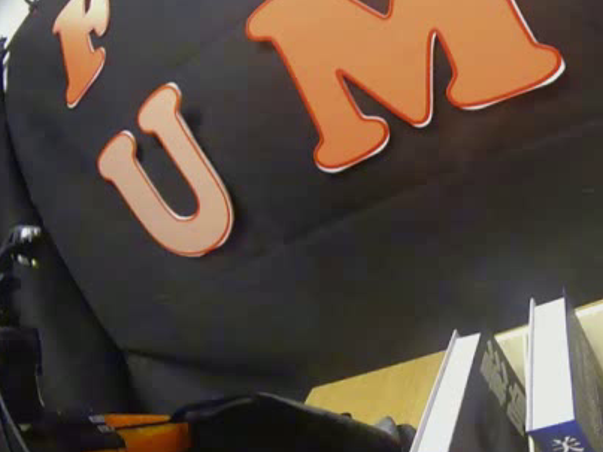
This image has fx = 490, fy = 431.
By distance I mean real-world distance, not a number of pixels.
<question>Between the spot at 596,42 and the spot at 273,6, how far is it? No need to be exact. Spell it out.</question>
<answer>seventeen inches</answer>
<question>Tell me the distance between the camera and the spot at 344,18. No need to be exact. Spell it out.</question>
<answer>twenty-three inches</answer>
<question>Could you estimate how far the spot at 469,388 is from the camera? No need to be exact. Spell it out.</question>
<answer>twelve inches</answer>
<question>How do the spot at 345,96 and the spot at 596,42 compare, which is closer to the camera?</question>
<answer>the spot at 596,42</answer>
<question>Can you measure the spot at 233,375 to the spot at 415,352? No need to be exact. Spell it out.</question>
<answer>seventeen inches</answer>
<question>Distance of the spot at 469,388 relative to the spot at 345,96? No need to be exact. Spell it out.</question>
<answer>eighteen inches</answer>
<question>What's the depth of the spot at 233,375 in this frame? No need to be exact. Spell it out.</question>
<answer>forty inches</answer>
